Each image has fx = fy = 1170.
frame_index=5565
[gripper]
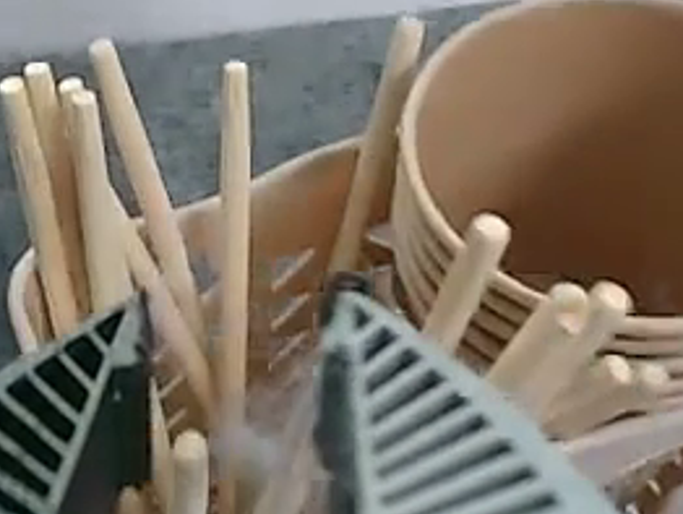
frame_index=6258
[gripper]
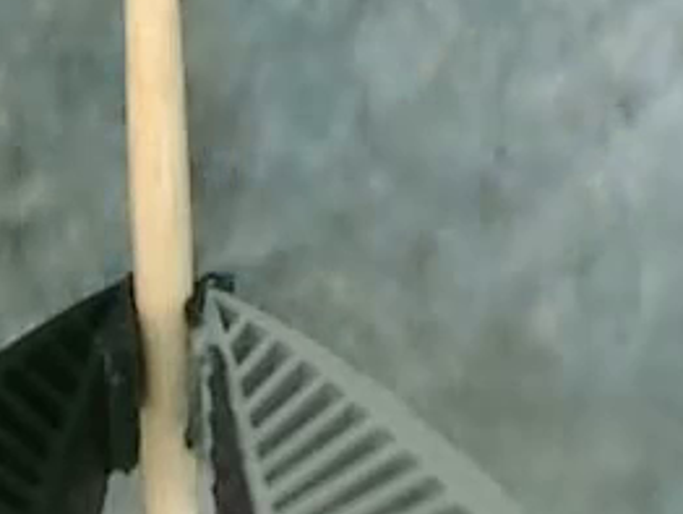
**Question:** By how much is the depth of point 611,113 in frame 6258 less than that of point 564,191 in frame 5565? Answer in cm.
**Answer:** 14.6 centimetres

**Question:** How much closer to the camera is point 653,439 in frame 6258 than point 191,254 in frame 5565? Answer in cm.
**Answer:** 9.2 centimetres

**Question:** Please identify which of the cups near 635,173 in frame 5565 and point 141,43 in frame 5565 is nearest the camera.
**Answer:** The cups near 635,173 in frame 5565

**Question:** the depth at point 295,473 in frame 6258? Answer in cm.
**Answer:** About 10.2 centimetres

